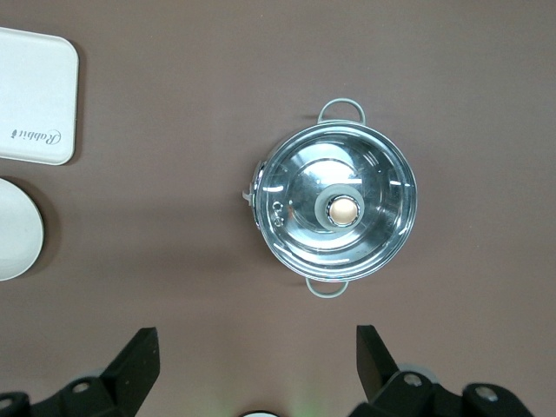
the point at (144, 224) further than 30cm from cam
Yes
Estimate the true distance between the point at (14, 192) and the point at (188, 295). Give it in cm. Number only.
37
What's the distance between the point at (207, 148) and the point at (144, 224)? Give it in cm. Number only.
19
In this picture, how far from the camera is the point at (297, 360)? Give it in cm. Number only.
68
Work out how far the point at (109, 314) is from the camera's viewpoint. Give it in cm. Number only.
66
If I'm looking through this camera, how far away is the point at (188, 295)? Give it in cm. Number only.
66
